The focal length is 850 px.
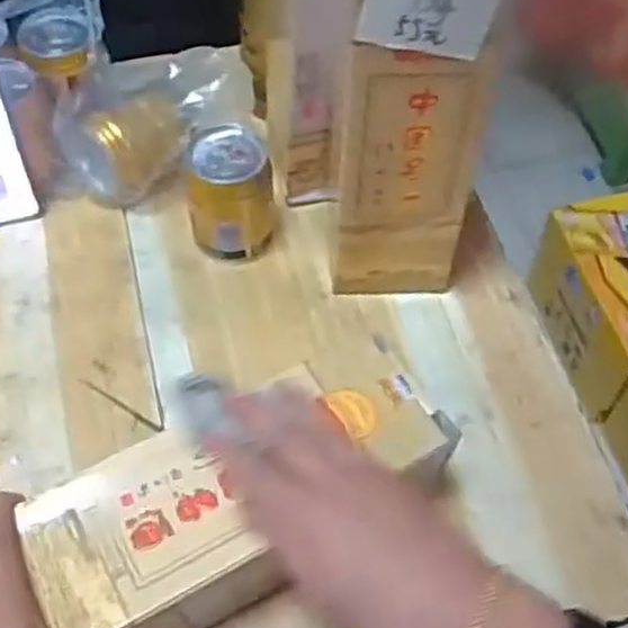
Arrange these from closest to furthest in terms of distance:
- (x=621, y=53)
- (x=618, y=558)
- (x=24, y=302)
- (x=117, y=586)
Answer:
1. (x=117, y=586)
2. (x=618, y=558)
3. (x=24, y=302)
4. (x=621, y=53)

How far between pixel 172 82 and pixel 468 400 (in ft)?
1.097

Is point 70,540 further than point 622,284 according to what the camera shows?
No

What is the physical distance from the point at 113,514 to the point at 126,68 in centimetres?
36.9

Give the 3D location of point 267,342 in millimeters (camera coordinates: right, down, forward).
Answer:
(-35, 22, 642)

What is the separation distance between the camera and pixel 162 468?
485mm

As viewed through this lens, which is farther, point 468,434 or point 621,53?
point 621,53

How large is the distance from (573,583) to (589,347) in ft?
2.291

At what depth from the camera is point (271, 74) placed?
70.4 cm

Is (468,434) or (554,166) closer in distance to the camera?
(468,434)

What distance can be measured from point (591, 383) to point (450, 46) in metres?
0.821

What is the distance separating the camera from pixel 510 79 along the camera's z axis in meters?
1.488

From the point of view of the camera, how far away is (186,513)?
0.468 m

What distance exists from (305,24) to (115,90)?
185 mm

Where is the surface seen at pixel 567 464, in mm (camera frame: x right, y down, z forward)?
(173, 102, 575)

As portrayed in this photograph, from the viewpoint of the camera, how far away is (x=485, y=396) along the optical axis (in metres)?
0.613

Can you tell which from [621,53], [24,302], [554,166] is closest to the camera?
[24,302]

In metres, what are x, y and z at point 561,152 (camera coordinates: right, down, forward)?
(0.444, -0.290, 1.521)

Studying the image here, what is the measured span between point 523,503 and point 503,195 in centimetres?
97.3

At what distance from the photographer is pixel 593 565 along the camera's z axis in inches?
21.06

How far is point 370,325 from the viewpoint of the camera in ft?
2.121

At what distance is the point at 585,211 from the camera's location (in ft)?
3.999

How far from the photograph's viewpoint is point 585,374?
3.966 ft
